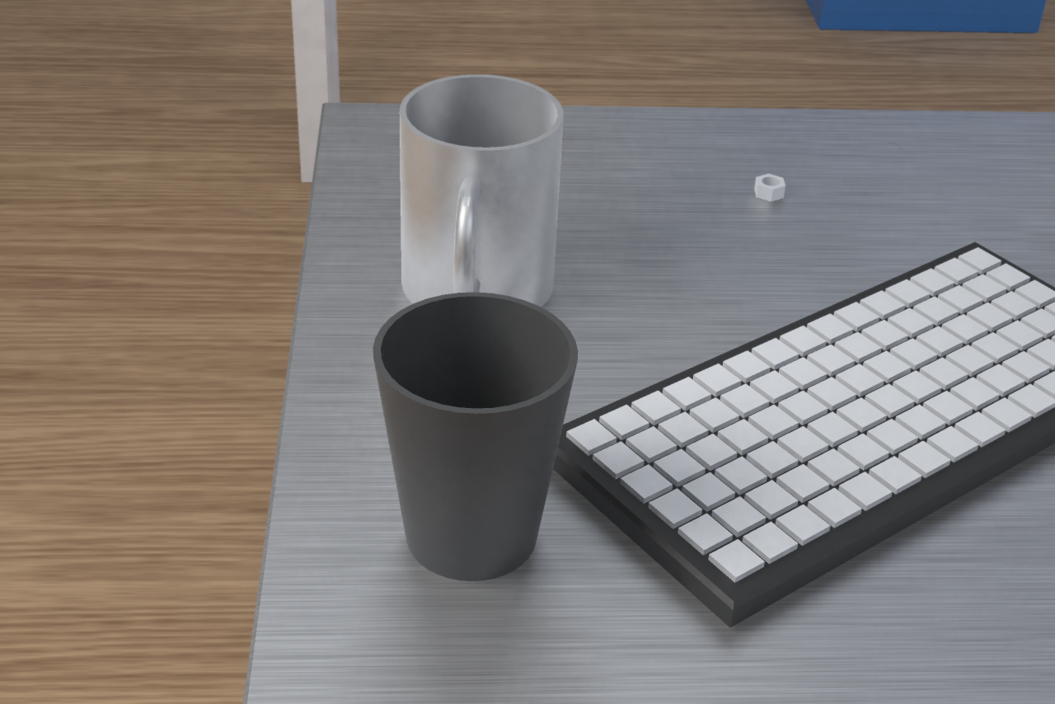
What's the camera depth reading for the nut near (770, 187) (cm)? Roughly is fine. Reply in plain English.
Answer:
88cm.
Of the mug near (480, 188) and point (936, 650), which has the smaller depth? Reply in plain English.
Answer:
Looks like point (936, 650).
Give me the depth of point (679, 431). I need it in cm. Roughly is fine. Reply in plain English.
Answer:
About 68cm.
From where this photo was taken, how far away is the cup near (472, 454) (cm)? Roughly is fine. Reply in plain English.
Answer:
The depth is 57cm.
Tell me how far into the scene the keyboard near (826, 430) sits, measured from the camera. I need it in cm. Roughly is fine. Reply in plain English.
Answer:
Looks like 68cm.
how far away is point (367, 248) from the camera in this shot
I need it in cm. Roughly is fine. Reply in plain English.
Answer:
It's about 82cm away.
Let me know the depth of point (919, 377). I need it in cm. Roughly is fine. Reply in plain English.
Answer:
Approximately 72cm.
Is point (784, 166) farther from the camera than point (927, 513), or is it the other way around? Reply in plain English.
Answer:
The farther one is point (784, 166).
